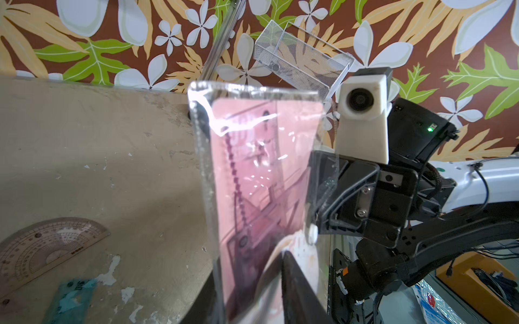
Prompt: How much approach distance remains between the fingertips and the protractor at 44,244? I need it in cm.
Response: 7.8 cm along the approach axis.

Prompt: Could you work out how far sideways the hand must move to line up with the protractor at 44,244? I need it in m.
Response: Maybe 0.238 m left.

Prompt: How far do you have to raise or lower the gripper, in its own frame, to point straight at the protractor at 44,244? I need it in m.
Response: It's 0.083 m down.

